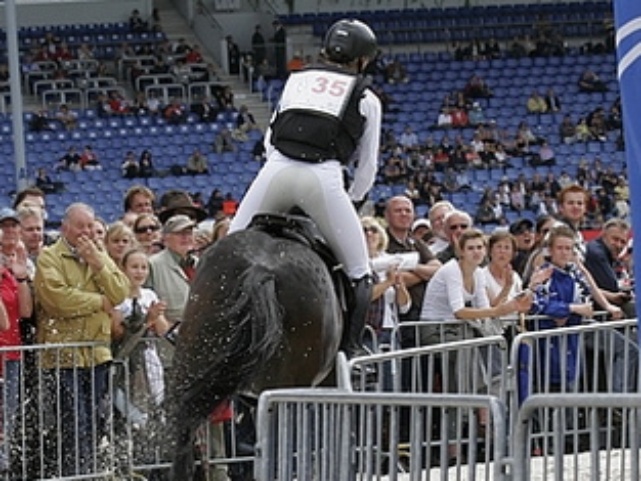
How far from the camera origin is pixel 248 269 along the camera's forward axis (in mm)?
9911

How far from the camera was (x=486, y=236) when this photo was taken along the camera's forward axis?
15858 mm

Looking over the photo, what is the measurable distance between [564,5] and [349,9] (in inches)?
211

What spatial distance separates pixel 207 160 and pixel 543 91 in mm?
9313

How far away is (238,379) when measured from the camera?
1002cm

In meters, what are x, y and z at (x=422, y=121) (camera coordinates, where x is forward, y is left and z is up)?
(45.87, -2.17, 2.51)

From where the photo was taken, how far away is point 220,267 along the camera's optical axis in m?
9.99

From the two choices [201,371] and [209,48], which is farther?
[209,48]

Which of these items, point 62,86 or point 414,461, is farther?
point 62,86

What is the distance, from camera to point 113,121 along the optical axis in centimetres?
4406

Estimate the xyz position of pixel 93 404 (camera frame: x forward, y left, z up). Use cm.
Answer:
(1365, 145, -104)

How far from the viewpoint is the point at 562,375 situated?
11.7 meters

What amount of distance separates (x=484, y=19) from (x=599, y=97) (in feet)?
16.6

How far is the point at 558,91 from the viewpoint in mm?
47956

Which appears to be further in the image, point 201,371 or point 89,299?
point 89,299

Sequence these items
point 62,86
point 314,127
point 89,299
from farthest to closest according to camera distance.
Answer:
point 62,86
point 89,299
point 314,127

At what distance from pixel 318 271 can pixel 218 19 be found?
1603 inches

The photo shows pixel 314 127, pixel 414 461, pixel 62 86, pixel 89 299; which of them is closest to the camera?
pixel 414 461

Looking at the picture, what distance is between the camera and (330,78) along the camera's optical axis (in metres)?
9.85

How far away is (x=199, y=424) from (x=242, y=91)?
37.5m

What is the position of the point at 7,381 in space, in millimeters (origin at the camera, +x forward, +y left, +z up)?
(13348, 1952, -879)

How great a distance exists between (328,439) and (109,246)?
8.09m

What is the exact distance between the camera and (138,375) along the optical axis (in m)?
14.1
